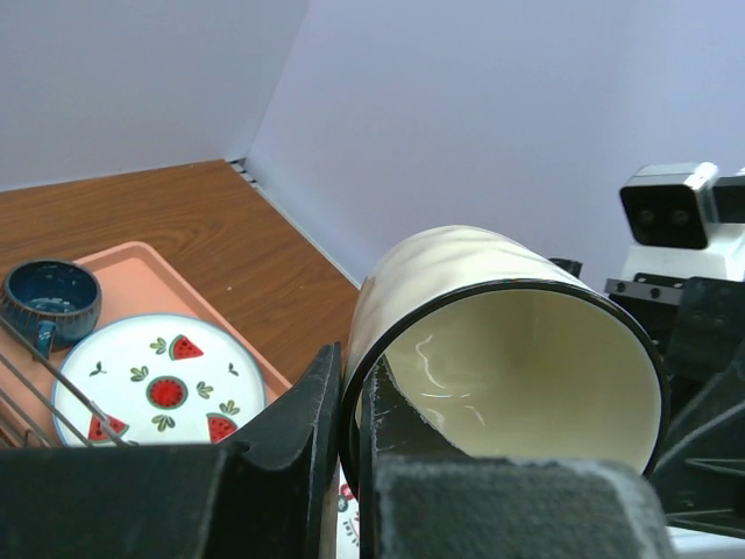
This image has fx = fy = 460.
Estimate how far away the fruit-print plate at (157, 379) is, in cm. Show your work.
Physical span ≈ 15.9 cm
Edge pixels: (113, 428), (222, 330)
Span in pixels = sqrt((222 - 113)^2 + (428 - 330)^2) = 147 px
Distance from the camera = focal length * physical span / span in pixels = 460 * 15.9 / 147 = 49.8 cm
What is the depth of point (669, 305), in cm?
23.8
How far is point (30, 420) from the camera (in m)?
0.39
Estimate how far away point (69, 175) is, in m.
0.63
